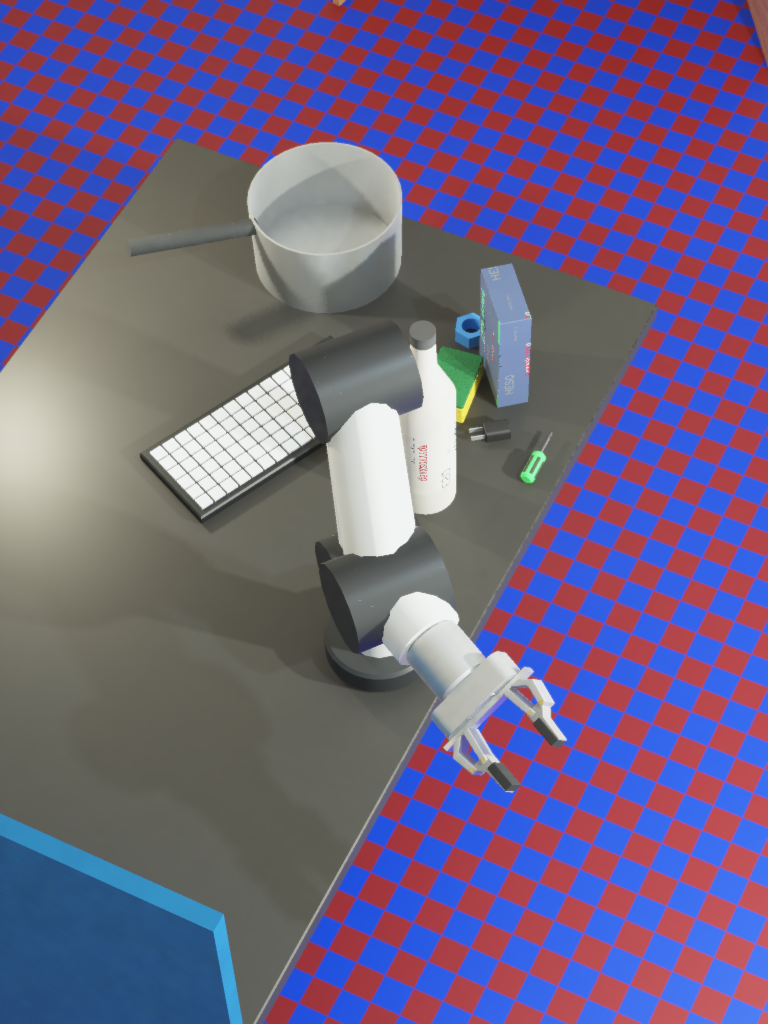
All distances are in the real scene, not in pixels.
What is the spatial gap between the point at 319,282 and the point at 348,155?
19.7 centimetres

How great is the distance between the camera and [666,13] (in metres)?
4.25

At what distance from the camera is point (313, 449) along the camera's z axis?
2.92m

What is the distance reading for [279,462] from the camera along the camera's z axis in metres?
2.90

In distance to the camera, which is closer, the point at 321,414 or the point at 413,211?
the point at 321,414

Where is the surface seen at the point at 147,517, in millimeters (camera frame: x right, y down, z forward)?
(-290, 7, 2872)

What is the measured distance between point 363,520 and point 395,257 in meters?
0.78

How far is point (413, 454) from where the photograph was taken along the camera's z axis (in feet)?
9.09

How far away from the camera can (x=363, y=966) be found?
3.17 m

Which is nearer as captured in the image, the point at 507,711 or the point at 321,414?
the point at 321,414

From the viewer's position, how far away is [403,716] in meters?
2.70

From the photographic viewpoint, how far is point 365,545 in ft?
7.71

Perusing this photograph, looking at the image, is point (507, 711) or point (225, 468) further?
point (507, 711)

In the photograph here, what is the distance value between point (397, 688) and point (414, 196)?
148.6 centimetres

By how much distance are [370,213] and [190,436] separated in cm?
44.6

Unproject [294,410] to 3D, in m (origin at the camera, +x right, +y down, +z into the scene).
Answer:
(-0.112, -0.127, 2.944)

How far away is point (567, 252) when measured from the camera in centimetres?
391.7
